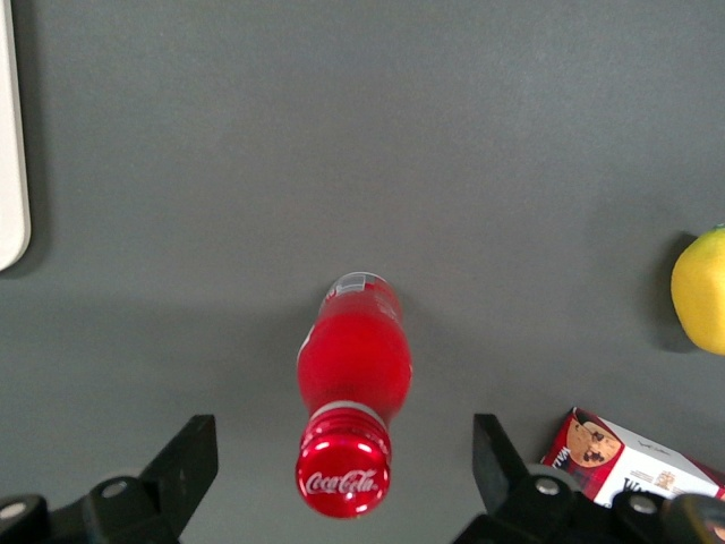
coke bottle (x, y):
<351, 384>
the red cookie box depth from viewpoint:
287mm.
the yellow lemon depth:
274mm.
the surface at <504, 323> depth value:
309mm.
the surface at <674, 162> depth:
291mm.
